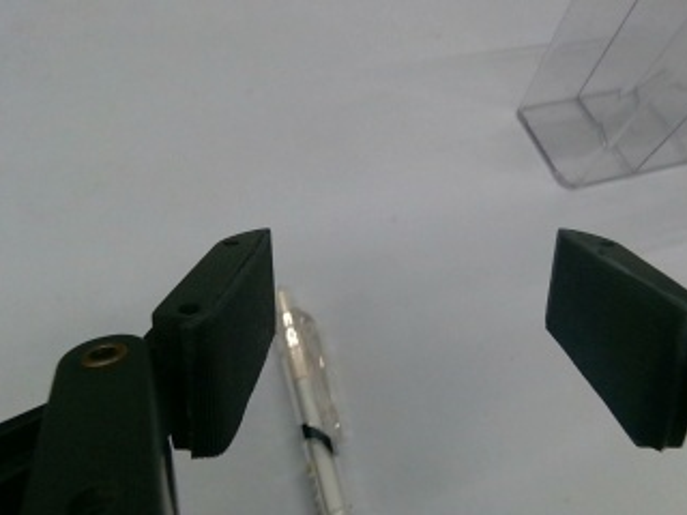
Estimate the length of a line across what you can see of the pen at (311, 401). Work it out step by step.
Physical span ~ 1.5 cm
Opposite edges: (294, 406), (334, 397)
Span in pixels = sqrt((334 - 294)**2 + (406 - 397)**2) = 41 px
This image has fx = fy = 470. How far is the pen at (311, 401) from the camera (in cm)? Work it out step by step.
Distance from the camera = focal length * physical span / span in pixels = 470 * 1.5 / 41 = 17.2 cm
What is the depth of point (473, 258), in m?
0.212
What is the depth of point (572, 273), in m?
0.098
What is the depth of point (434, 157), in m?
0.239
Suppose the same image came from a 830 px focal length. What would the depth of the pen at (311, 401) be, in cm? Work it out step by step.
Distance from the camera = focal length * physical span / span in pixels = 830 * 1.5 / 41 = 30.4 cm
